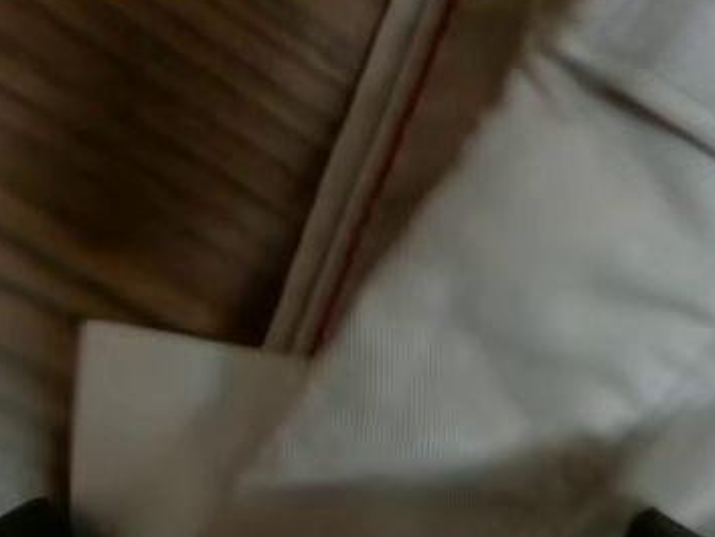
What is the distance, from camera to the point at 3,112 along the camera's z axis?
85mm

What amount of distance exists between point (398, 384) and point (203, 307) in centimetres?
3.0

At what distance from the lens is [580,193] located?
0.091 m

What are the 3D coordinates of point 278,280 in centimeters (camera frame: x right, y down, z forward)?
(-1.1, 0.2, 9.3)

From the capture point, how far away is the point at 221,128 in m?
0.088

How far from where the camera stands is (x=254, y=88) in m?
0.087

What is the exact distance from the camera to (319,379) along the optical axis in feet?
0.308

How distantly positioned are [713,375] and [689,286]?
0.015 meters

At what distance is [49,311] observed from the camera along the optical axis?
0.090m

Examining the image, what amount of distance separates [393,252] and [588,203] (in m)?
0.027

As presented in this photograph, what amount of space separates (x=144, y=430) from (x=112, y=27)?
0.180ft

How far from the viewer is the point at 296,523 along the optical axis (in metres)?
0.098

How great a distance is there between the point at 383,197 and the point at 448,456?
3.9 cm

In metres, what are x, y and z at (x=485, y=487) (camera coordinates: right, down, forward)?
(0.019, 0.033, 0.098)

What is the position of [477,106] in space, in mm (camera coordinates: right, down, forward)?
(16, -22, 91)

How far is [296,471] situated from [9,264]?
1.95 inches

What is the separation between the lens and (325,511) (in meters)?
0.097

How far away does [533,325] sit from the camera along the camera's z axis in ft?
0.306
